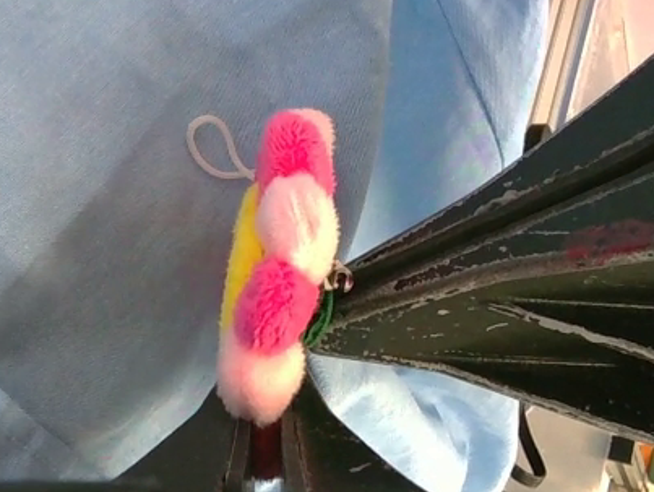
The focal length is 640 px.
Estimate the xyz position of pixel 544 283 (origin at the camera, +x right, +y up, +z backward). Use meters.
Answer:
(0.038, -0.007, -0.115)

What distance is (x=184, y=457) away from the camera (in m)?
0.084

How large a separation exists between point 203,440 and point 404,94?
0.140 metres

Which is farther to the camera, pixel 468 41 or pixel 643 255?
pixel 468 41

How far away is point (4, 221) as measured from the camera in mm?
104

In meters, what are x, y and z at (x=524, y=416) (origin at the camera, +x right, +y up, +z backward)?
(0.121, -0.105, -0.396)

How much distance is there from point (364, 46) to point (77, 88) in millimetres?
68

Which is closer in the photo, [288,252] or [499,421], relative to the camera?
[288,252]

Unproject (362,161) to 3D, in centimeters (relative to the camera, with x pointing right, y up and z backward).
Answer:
(0.8, 2.0, -15.7)

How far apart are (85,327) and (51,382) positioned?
1.2 cm

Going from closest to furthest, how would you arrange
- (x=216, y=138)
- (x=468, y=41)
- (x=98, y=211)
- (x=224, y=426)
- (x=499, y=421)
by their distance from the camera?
(x=224, y=426), (x=98, y=211), (x=216, y=138), (x=468, y=41), (x=499, y=421)

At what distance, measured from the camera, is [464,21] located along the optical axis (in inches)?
7.66

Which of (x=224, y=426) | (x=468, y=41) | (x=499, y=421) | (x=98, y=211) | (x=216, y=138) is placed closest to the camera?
(x=224, y=426)

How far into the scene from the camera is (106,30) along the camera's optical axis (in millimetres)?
120

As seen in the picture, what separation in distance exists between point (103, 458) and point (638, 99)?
11.9 centimetres

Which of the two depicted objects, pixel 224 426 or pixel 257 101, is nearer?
pixel 224 426

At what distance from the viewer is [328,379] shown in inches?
5.91

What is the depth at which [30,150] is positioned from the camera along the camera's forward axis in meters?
0.108

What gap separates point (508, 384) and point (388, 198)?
0.281 feet

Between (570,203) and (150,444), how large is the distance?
9.9 cm

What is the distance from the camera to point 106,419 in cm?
12.5

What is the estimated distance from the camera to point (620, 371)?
134 millimetres

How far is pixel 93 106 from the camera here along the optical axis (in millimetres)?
118
